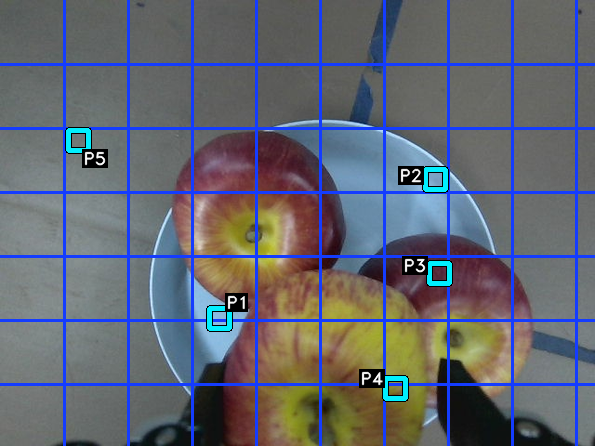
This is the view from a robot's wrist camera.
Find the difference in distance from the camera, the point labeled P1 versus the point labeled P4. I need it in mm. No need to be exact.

124

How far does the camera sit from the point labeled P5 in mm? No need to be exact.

237

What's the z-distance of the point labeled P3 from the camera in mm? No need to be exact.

177

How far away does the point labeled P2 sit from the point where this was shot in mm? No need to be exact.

222

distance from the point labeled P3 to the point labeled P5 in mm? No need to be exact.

201

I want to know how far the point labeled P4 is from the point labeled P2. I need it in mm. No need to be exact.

129

